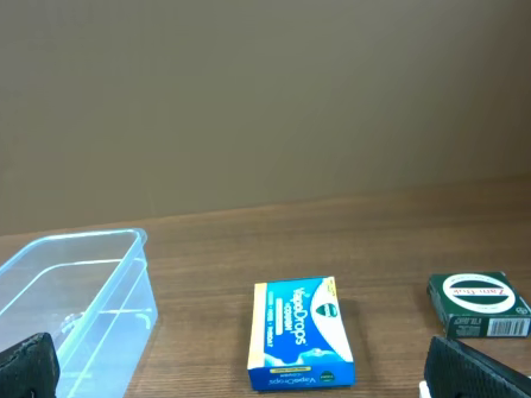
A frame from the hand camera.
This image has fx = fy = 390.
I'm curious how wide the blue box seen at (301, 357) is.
3.0 in
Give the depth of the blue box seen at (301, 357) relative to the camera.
11.6 in
